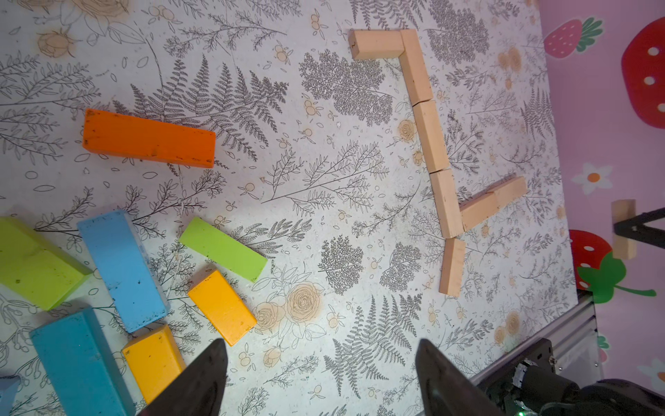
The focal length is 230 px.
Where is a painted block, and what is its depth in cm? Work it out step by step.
Location: (122, 266)
Edge pixels: (100, 215), (151, 322)
Span in the image = √((151 - 100)² + (322 - 215)²) = 119 px
Actual span ≈ 8.6 cm
Depth = focal length × actual span / span in the image = 230 × 8.6 / 119 = 16.6 cm
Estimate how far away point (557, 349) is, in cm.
43.5
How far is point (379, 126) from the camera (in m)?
0.297
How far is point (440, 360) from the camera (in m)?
0.078
